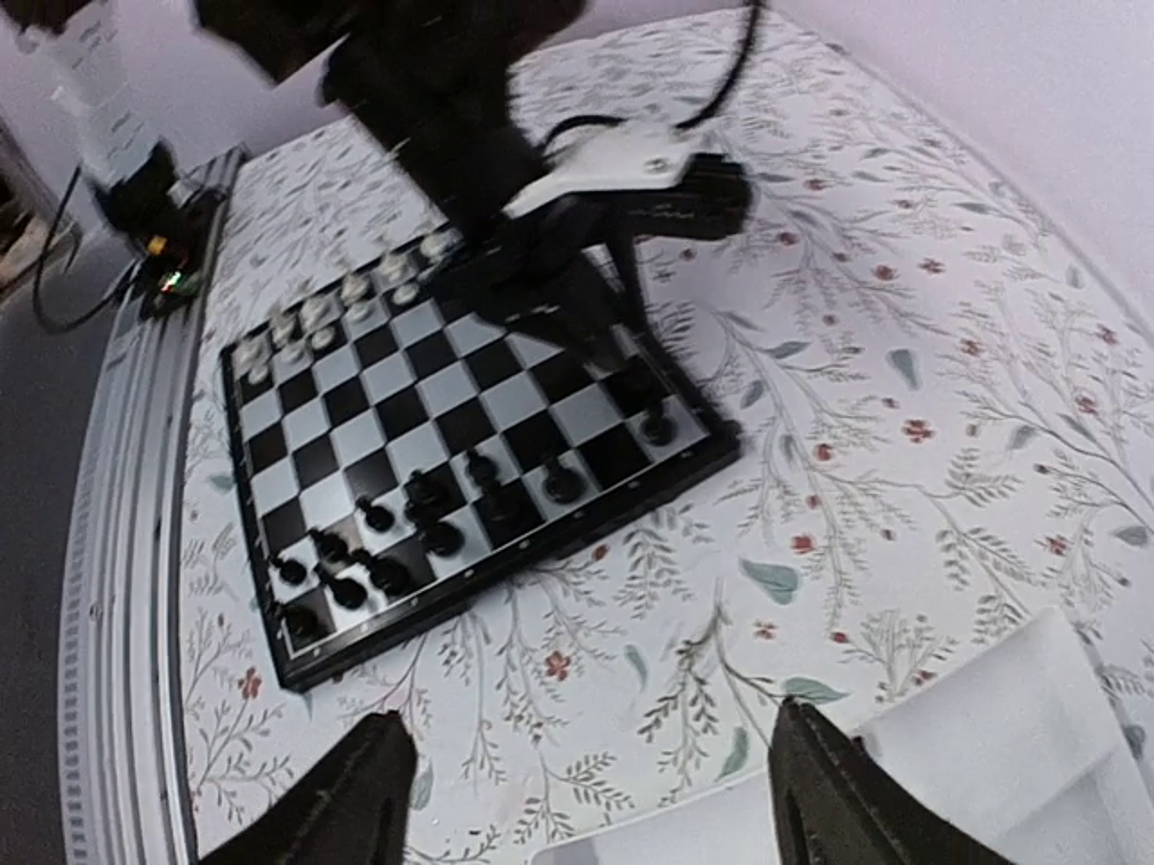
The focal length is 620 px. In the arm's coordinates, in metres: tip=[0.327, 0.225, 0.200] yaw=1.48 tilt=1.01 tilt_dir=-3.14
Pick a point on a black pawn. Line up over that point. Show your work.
Black pawn: at (379, 518)
Going straight down, the gripper lands at: (650, 759)
Offset right in the picture ≈ -0.138 m
Offset up in the picture ≈ 0.125 m
Picture right, in the arm's axes = (cos(yaw), sin(yaw)) = (cos(1.48), sin(1.48)) = (0.091, 0.996)
Picture up, in the arm's axes = (-sin(yaw), cos(yaw)) = (-0.996, 0.091)
Move = offset right * picture right + offset up * picture up = -0.138 * (0.091, 0.996) + 0.125 * (-0.996, 0.091) = (-0.137, -0.126) m
Target = tip + move = (0.327, 0.225) + (-0.137, -0.126) = (0.190, 0.099) m
Length of the move = sqrt((-0.137)^2 + (-0.126)^2) = 0.186 m
Lined up before moving (within 0.02 m)? 0.186 >= 0.02, so no
